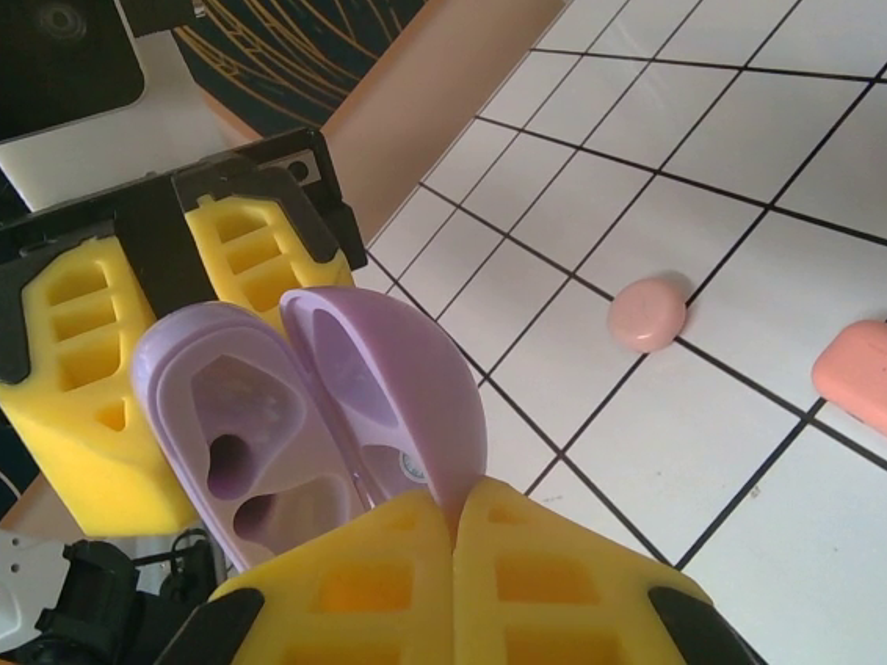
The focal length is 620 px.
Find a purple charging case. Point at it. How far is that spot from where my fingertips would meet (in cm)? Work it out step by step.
Where the fingertips would meet: pixel (453, 523), depth: about 9.3 cm
Purple charging case: pixel (286, 438), depth: about 8.6 cm
Forward = object depth - fingertip depth = 8.6 - 9.3 = -0.7 cm
Right of the fingertips: about -2.4 cm
Down from the fingertips: about -1.4 cm
Distance = sqrt(forward^2 + right^2 + down^2) = sqrt((-0.7)^2 + (-2.4)^2 + (-1.4)^2) = 2.9 cm
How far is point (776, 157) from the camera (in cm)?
39.6
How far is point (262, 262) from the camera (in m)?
0.124
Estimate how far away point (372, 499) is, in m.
0.096
